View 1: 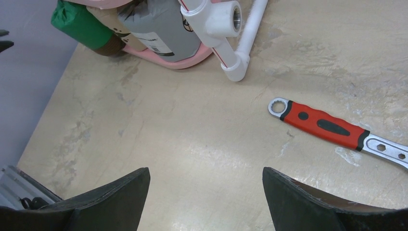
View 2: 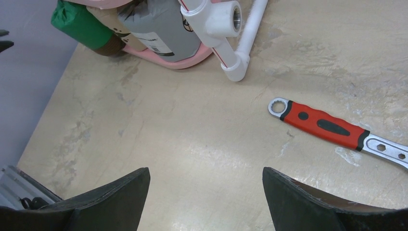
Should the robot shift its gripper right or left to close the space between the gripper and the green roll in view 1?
left

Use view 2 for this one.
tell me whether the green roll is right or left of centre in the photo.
left

